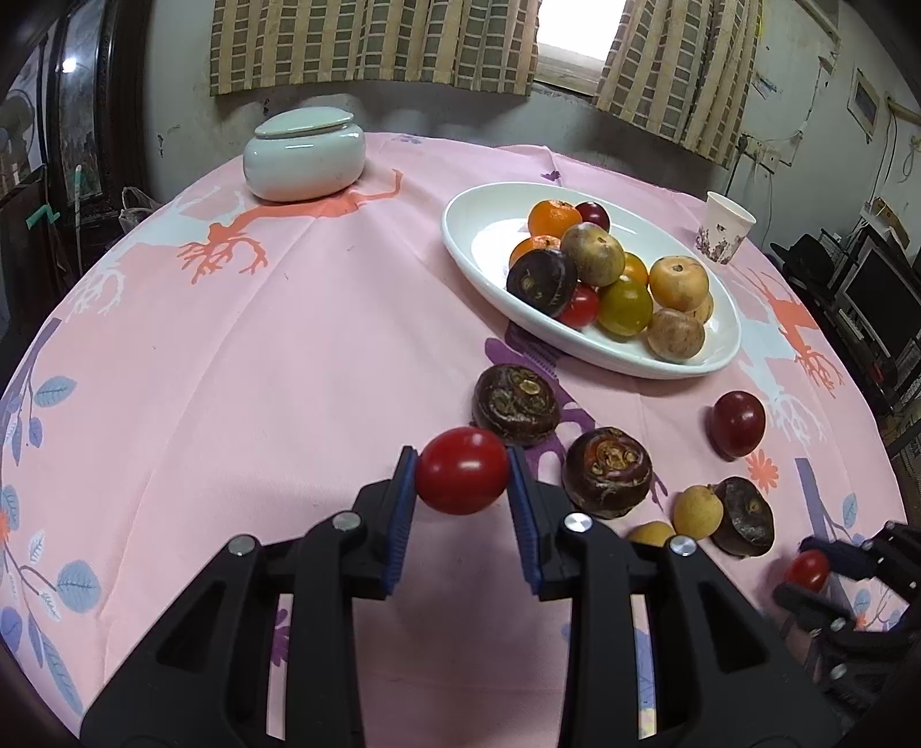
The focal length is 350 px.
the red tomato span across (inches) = 1.2
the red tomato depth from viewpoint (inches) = 4.0
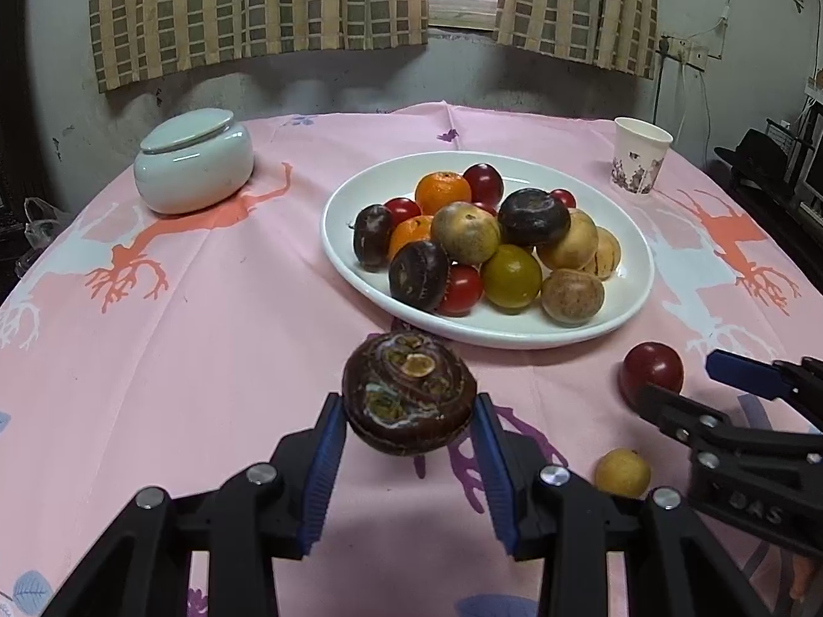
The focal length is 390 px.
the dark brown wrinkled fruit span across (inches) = 1.5
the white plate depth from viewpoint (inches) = 8.0
